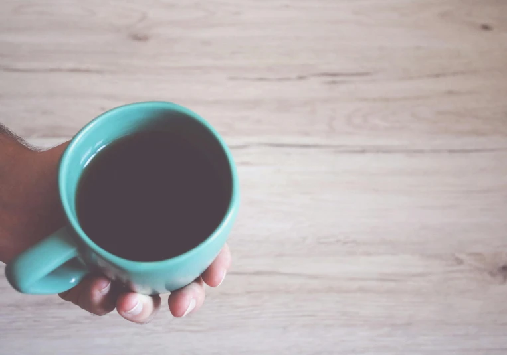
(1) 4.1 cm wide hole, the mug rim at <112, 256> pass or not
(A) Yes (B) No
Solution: (B)
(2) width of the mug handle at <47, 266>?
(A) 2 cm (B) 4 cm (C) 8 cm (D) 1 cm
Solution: (B)
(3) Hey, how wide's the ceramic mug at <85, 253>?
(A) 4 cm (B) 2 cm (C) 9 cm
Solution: (C)
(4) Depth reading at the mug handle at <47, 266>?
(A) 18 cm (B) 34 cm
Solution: (B)
